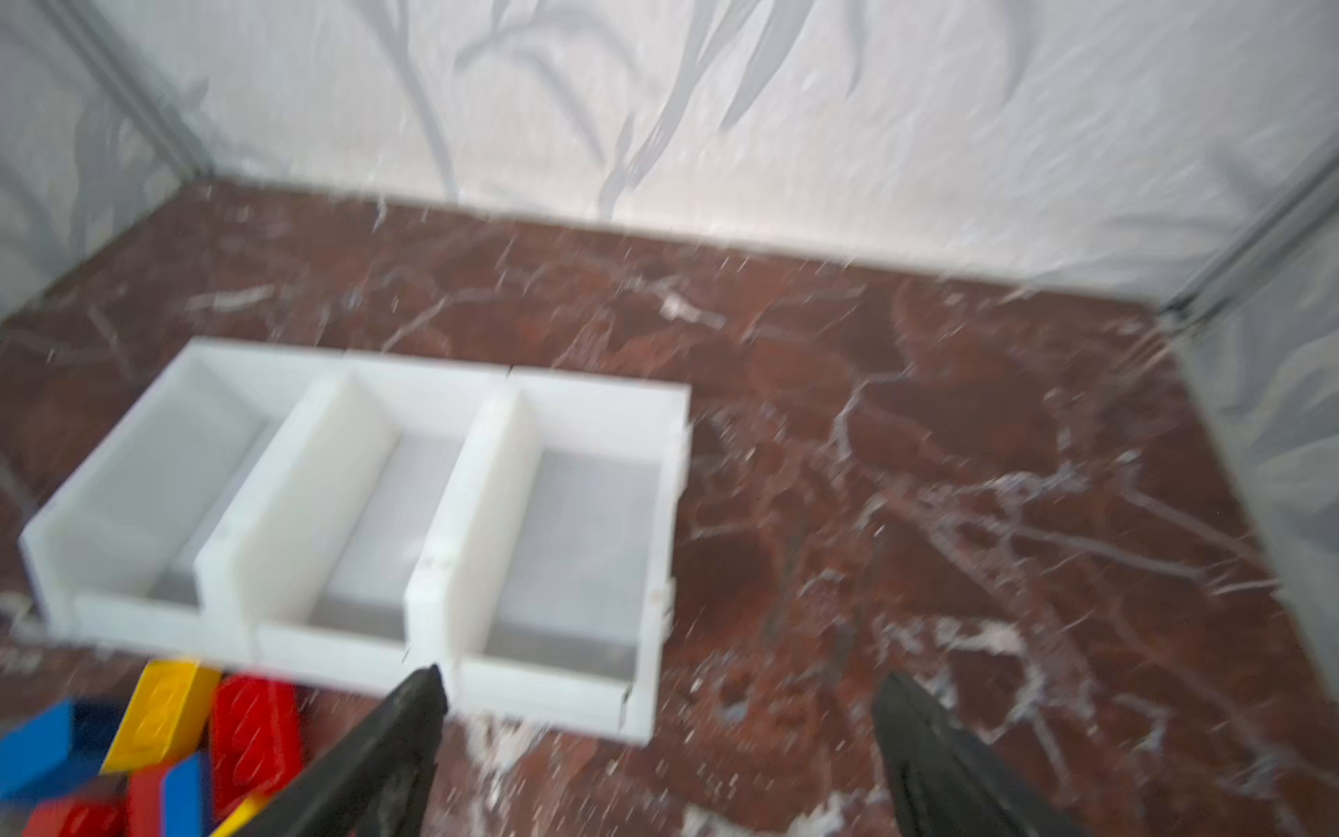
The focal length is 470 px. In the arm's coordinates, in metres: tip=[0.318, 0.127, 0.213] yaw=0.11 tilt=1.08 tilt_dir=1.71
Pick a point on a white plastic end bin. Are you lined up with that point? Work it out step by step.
White plastic end bin: pixel (118, 536)
Going straight down, the gripper lands at: (668, 747)
Gap right in the image ~ -0.344 m
Gap up in the image ~ 0.106 m
Image right, in the arm's axes = (cos(yaw), sin(yaw)) = (cos(0.11), sin(0.11)) = (0.994, 0.110)
Image up, in the arm's axes = (-sin(yaw), cos(yaw)) = (-0.110, 0.994)
Move = gap right * image right + gap up * image up = -0.344 * (0.994, 0.110) + 0.106 * (-0.110, 0.994) = (-0.354, 0.068) m
New position = tip + move = (0.318, 0.127) + (-0.354, 0.068) = (-0.036, 0.195) m
Distance to move = sqrt((-0.354)**2 + 0.068**2) = 0.360 m
Lined up (within 0.02 m)? 0.360 >= 0.02, so no
